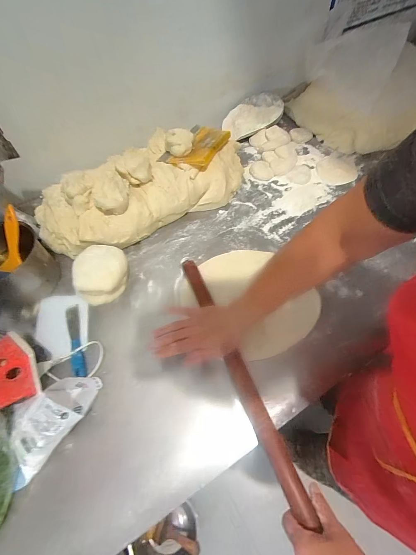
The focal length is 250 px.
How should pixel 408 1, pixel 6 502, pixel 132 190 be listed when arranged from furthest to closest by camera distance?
pixel 408 1, pixel 132 190, pixel 6 502

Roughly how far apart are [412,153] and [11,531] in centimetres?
65.2

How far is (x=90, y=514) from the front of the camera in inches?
13.77

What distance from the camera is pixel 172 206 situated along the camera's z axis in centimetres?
57.7

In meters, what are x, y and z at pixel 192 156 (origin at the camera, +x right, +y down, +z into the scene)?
(-0.035, -0.280, 0.583)

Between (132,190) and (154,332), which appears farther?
(132,190)

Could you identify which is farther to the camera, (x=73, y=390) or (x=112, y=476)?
(x=73, y=390)

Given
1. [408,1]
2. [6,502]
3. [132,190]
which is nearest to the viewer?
[6,502]

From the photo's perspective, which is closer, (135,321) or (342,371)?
(342,371)

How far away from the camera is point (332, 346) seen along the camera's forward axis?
458mm

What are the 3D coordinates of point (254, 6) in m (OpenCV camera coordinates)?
(0.110, -0.643, 0.596)

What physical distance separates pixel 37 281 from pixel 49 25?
0.455 meters

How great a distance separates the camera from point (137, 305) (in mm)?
515

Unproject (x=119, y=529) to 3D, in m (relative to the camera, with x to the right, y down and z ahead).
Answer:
(-0.119, 0.339, 0.338)

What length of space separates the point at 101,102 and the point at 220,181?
375 mm

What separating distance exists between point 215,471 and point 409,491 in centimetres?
26.6

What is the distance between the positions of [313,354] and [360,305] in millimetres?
143

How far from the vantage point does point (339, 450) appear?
20.86 inches

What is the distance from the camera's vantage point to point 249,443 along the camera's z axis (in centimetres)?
39.5

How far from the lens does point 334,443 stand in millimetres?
559

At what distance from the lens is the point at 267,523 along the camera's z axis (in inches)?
32.90

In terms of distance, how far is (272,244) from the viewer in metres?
0.582

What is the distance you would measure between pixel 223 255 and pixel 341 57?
28.92 inches
